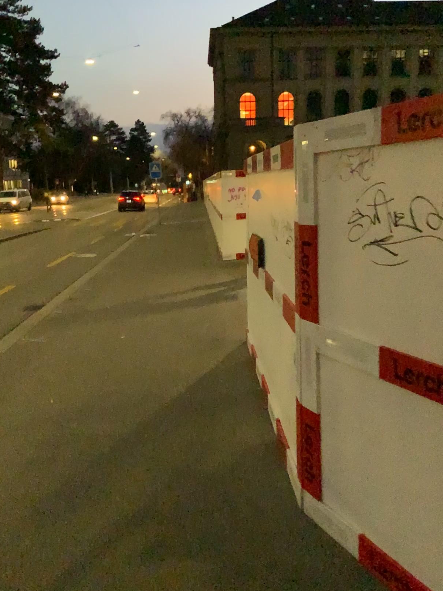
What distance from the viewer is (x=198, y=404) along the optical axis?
4.99 metres

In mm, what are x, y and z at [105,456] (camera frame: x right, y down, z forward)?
(-807, 1120, 4065)

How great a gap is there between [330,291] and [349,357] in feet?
1.10

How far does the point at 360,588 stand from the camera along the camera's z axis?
2.68 m

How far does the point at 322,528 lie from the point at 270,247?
1.83m

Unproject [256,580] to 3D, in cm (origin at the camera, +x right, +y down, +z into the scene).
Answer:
(16, 135, 276)

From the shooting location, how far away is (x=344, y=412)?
2887 millimetres

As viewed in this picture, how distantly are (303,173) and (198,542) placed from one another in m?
1.99

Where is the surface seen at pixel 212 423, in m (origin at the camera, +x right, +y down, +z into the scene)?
(-0.07, 1.01, 4.58)

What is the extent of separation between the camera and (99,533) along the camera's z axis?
319 cm

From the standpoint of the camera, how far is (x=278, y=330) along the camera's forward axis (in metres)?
4.06

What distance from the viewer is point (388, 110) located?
2333 mm

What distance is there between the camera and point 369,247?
2562 mm

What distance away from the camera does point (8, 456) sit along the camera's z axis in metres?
4.14

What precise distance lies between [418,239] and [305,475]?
5.11ft

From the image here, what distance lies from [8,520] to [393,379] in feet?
7.64

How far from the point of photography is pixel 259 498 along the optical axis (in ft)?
11.4
